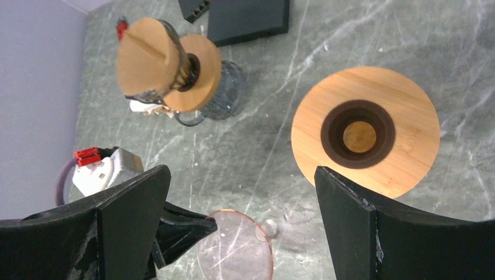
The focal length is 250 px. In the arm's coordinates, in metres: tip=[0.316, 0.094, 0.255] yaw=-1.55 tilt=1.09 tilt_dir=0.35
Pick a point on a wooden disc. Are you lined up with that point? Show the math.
Wooden disc: pixel (368, 86)
Where the gripper would land if lowered straight down: (306, 170)
Gap right in the picture: about 0.058 m
Gap up in the picture: about 0.073 m
Picture right, in the arm's axes = (cos(yaw), sin(yaw)) = (cos(-1.55), sin(-1.55)) = (0.021, -1.000)
Picture up, in the arm's axes = (-sin(yaw), cos(yaw)) = (1.000, 0.021)
Move = gap right * picture right + gap up * picture up = 0.058 * (0.021, -1.000) + 0.073 * (1.000, 0.021) = (0.074, -0.056) m
Goal = tip + move = (0.316, 0.094) + (0.074, -0.056) = (0.390, 0.038) m
Distance to move = sqrt(0.074^2 + (-0.056)^2) = 0.093 m
Lined up (within 0.02 m)? 0.093 >= 0.02, so no
